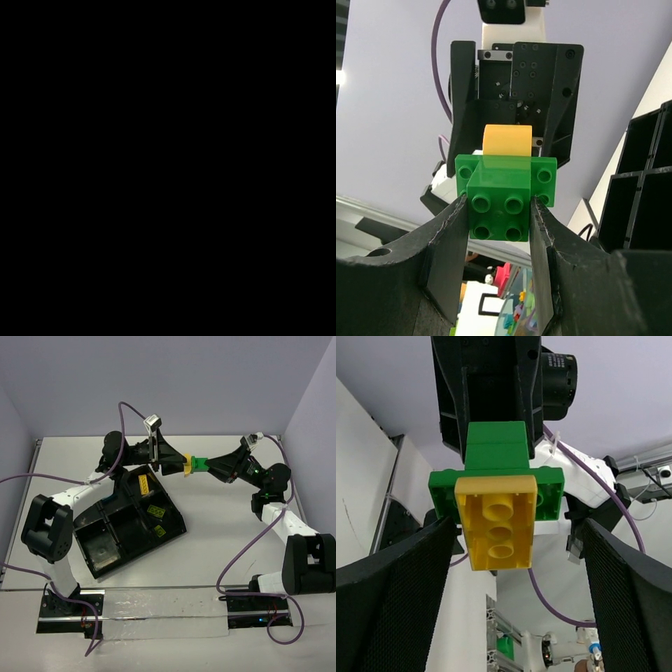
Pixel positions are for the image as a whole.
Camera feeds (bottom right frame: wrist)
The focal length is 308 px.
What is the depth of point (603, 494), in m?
0.463
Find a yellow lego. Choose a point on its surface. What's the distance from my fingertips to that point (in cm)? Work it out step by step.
Where the fingertips would meet: pixel (516, 522), depth ≈ 14.9 cm
Yellow lego: pixel (497, 519), depth ≈ 13.0 cm
Forward = object depth - fingertip depth = 13.0 - 14.9 = -1.9 cm
Right of the fingertips ≈ -0.7 cm
Down from the fingertips ≈ -0.3 cm
Total distance = sqrt(forward^2 + right^2 + down^2) = sqrt((-1.9)^2 + (-0.7)^2 + (-0.3)^2) = 2.0 cm
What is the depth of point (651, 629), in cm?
6.5
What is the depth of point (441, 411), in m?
0.228
